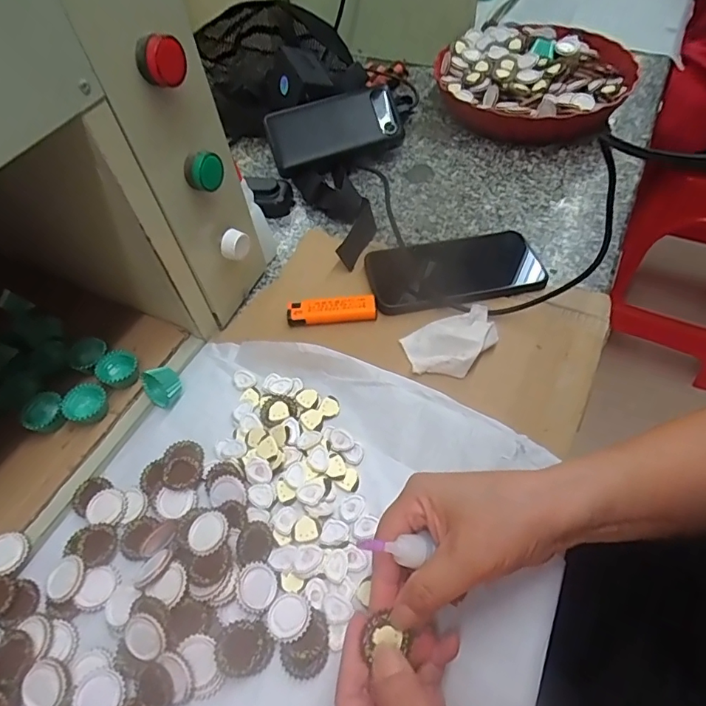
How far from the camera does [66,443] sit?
1.249 feet

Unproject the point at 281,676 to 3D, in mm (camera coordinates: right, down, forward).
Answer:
(-42, 189, 286)

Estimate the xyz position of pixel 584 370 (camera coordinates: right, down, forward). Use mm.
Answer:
(189, 14, 399)

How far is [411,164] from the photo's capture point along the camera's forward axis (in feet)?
1.961

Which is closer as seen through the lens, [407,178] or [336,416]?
[336,416]

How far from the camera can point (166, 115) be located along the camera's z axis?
12.78 inches

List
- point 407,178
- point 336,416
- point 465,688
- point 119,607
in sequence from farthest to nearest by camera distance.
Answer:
point 407,178
point 336,416
point 119,607
point 465,688

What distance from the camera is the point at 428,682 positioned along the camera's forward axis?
262mm

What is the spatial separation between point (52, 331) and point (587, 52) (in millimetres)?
702

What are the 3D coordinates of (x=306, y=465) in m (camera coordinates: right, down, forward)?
(-0.034, 0.081, 0.352)

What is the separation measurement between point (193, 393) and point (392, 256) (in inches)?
8.68

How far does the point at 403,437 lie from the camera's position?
0.366 m

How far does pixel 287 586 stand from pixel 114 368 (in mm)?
227

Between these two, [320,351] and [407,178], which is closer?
[320,351]

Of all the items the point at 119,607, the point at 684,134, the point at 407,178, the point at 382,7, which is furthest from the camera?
the point at 684,134

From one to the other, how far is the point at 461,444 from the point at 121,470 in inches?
10.04

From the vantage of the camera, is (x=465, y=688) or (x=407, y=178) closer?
(x=465, y=688)

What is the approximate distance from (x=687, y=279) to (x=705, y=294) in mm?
61

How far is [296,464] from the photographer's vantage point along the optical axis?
0.355 meters

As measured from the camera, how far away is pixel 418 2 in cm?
70.0

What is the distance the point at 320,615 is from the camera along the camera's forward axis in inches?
11.74

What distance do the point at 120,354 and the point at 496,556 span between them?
0.328 m

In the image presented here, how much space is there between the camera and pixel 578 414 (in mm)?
375
